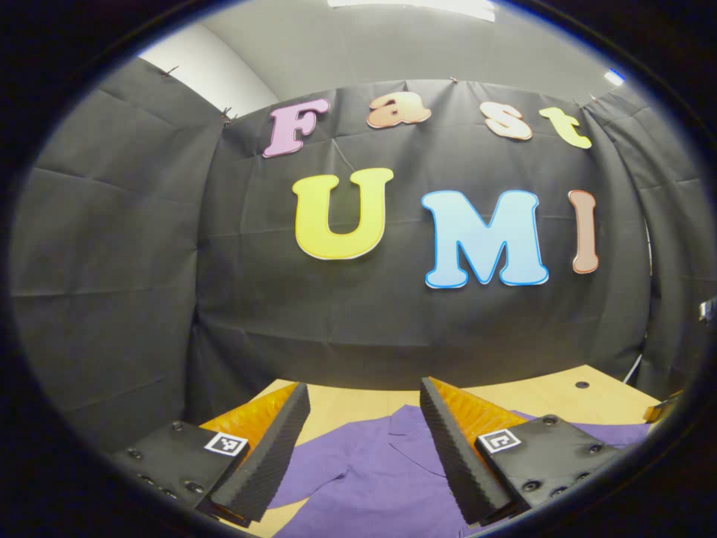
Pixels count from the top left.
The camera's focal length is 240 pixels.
Need to know if the spot at (x=452, y=148) is further from the camera than the spot at (x=226, y=164). True or false? -> false
I'd like the distance from the camera to the spot at (x=306, y=335). (Unit: cm) Reply in plain English. -> Close to 75.2 cm.
I'm trying to figure out if the spot at (x=290, y=105) or the spot at (x=186, y=396) is closer to the camera. Which? Reply in plain English. -> The spot at (x=186, y=396), by the look of it.
what's the real distance the spot at (x=494, y=257) to the spot at (x=452, y=148)
(Unit: cm) Reply in plain English. -> ~45.2 cm
closer to camera: the spot at (x=494, y=257) or the spot at (x=310, y=279)? Reply in plain English. -> The spot at (x=494, y=257) is closest.
So how far is the spot at (x=226, y=164) from the spot at (x=306, y=335), in cm? Reply in plain English. -> About 99.2 cm.
